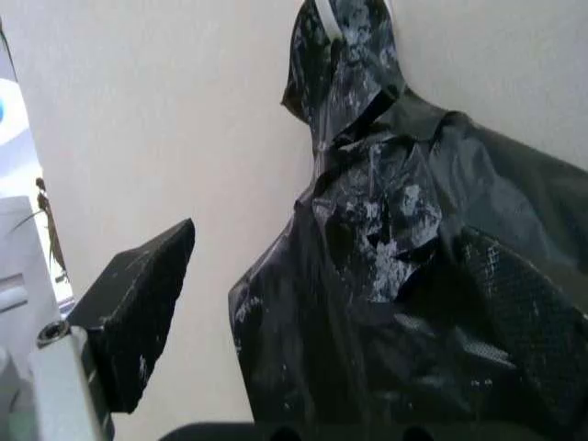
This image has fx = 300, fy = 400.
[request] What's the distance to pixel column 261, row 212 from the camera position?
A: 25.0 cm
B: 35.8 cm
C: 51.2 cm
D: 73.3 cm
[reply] A
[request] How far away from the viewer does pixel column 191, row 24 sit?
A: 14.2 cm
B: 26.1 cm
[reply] B
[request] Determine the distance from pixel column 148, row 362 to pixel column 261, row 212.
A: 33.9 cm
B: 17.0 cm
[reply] B
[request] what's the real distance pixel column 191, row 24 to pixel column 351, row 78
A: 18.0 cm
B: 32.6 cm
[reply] A
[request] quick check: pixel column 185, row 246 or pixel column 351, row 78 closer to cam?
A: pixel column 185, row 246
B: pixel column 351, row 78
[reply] A
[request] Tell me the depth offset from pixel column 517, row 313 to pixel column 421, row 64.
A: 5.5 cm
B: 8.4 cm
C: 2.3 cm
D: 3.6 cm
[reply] B
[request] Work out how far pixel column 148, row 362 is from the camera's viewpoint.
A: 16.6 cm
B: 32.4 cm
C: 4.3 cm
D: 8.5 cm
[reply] D
